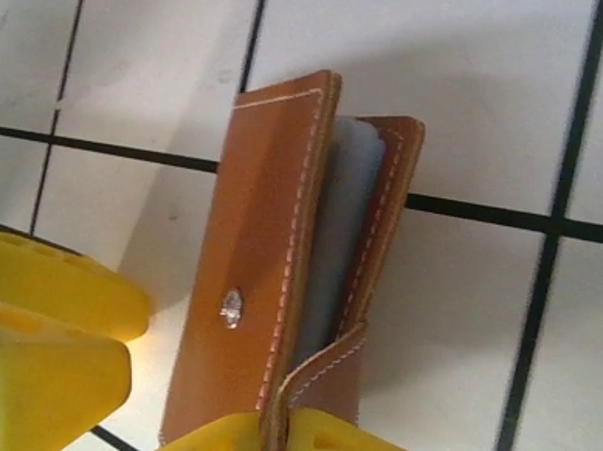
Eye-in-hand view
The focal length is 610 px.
Q: Is the surface at (461, 245) in front of the surface at (166, 267), as seen from the camera?
A: Yep.
Q: Identify the one closer to the camera: the surface at (90, 337) or the surface at (284, 34).
A: The surface at (90, 337).
Q: What's the distance to the surface at (431, 327) from the camera position?
A: 152 mm.
Q: I'd like the distance from the camera to the surface at (447, 110).
A: 156 mm.
